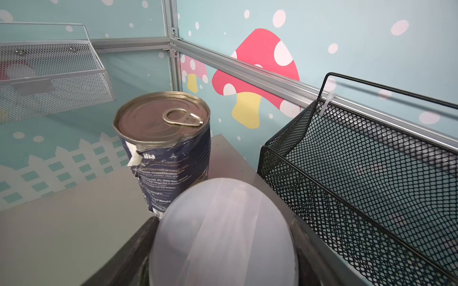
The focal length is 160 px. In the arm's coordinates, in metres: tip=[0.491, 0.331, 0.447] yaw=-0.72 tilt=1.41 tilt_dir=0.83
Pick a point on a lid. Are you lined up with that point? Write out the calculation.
Lid: pixel (223, 235)
Spot straight below the gripper: (223, 228)
Offset right in the image ≈ 0.000 m
Offset up in the image ≈ -0.007 m
Image right, in the arm's axes = (cos(yaw), sin(yaw)) = (cos(-0.72), sin(-0.72)) = (0.752, -0.659)
Image up, in the arm's axes = (-sin(yaw), cos(yaw)) = (0.659, 0.752)
Move = offset right × image right + offset up × image up = 0.000 × (0.752, -0.659) + (-0.007) × (0.659, 0.752) = (-0.005, -0.005) m
New position = tip + move = (0.491, 0.331) + (-0.005, -0.005) = (0.486, 0.326) m
Length of the move = √((-0.005)² + (-0.005)²) = 0.007 m
Lined up (within 0.02 m)? 0.007 < 0.02, so yes
